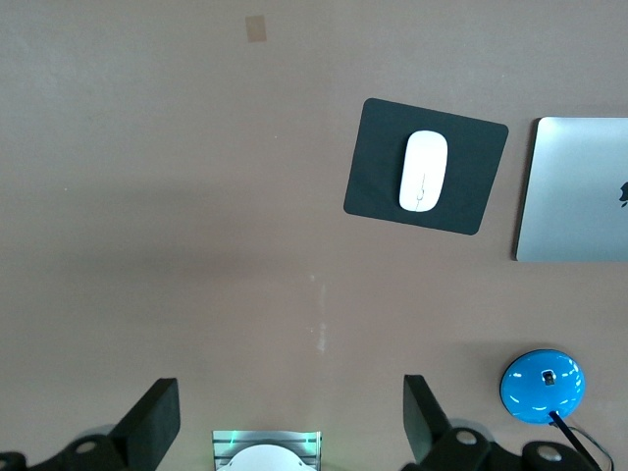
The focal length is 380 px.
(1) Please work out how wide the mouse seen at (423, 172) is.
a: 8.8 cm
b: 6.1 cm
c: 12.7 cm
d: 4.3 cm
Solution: b
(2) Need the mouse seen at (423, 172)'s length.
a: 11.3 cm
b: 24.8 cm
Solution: a
